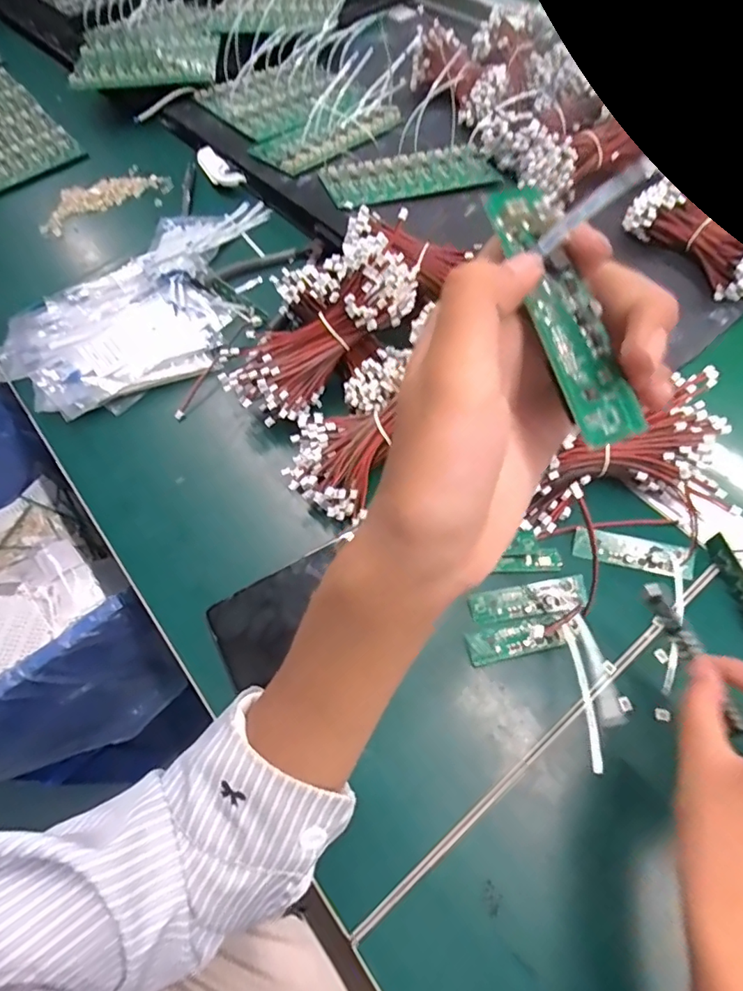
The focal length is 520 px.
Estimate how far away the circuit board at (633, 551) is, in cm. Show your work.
Endpoints: (573, 540), (694, 566)
Physical span ~ 9.2 cm
Span in the image = sqrt((694 - 573)**2 + (566 - 540)**2) = 124 px
Distance = focal length * physical span / span in the image = 520 * 9.2 / 124 = 38.6 cm
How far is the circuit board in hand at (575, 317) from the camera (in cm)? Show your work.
Endpoints: (511, 188), (618, 442)
Physical span ~ 8.2 cm
Span in the image = sqrt((618 - 511)**2 + (442 - 188)**2) = 276 px
Distance = focal length * physical span / span in the image = 520 * 8.2 / 276 = 15.4 cm
